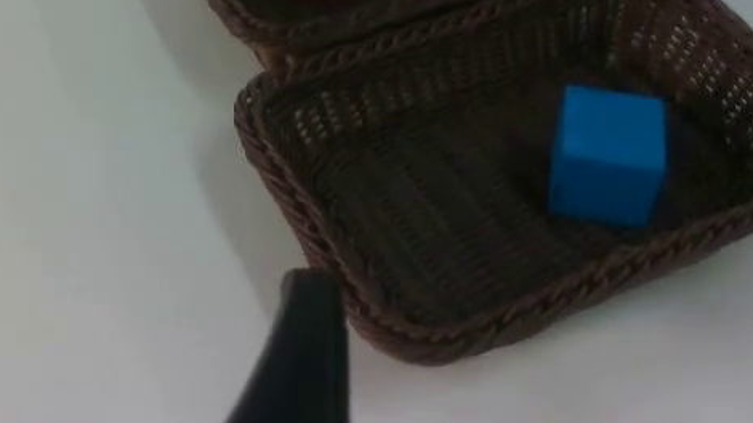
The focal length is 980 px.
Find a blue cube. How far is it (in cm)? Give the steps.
Location: (608, 175)
Endpoints: (600, 222), (619, 94)
Span in pixels = √((619 − 600)² + (222 − 94)²) = 129 px
Actual span ≈ 6.9 cm
Depth = focal length × actual span ÷ span in pixels = 980 × 6.9 ÷ 129 = 52.4 cm
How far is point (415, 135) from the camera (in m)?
0.577
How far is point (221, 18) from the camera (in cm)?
57.8
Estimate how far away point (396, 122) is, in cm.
58.0
